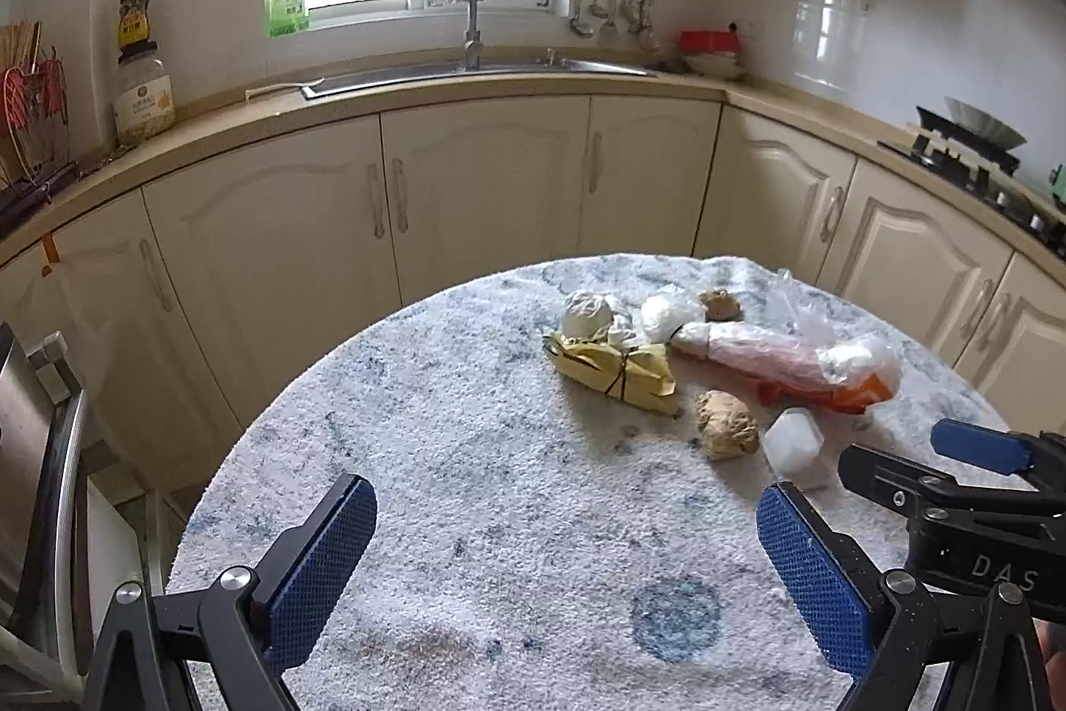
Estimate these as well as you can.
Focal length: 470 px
the white paper wad depth (from camera) ... 259 millimeters
the brown paper ball - width ... 30 millimeters
